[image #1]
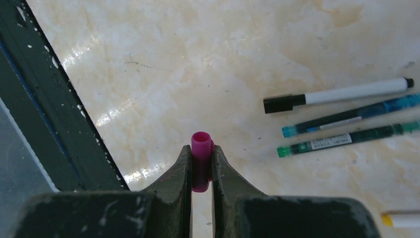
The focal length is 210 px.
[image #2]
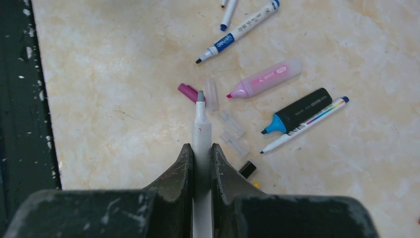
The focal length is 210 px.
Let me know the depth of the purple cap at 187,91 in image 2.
273 millimetres
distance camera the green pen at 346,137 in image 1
172 millimetres
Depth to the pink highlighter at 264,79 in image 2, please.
269 millimetres
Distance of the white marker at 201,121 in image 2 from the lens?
130 millimetres
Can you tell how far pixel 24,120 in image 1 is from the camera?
290 millimetres
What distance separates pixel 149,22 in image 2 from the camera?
298 millimetres
